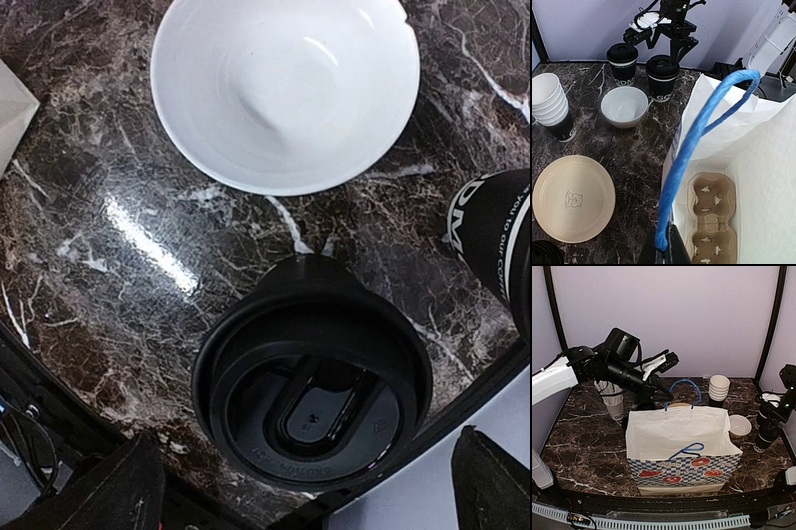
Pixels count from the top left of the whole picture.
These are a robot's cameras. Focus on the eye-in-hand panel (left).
How far are you from the white bowl at (285, 89)? Measure from the fingertips. Answer: roughly 17.8 cm
